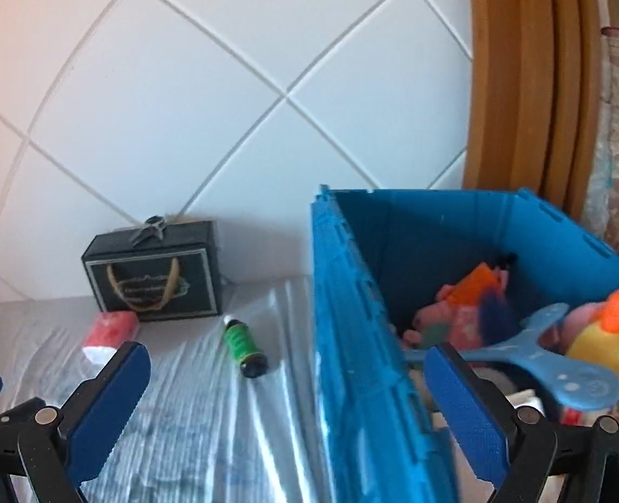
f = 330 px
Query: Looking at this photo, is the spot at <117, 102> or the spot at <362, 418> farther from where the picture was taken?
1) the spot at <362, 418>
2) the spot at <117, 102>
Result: 2)
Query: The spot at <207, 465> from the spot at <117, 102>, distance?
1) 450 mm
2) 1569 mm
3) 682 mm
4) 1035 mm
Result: 3)
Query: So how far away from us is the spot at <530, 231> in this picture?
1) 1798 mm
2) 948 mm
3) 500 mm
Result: 3)
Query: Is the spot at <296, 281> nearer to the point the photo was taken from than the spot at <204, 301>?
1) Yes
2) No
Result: 2)
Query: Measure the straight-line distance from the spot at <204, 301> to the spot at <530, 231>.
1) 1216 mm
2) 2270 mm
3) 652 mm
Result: 3)
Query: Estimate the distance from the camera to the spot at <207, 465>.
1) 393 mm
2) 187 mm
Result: 1)
